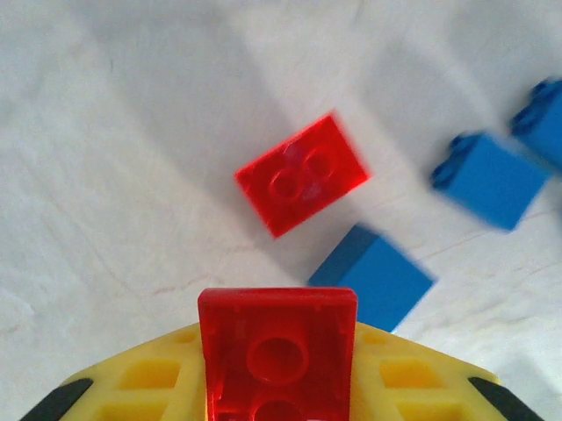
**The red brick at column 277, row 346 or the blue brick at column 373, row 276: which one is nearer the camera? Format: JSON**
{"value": "red brick"}

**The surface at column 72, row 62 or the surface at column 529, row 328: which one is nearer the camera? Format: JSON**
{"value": "surface at column 72, row 62"}

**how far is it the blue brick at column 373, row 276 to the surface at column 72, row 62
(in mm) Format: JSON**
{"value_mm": 158}

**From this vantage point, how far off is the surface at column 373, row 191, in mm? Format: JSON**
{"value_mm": 165}

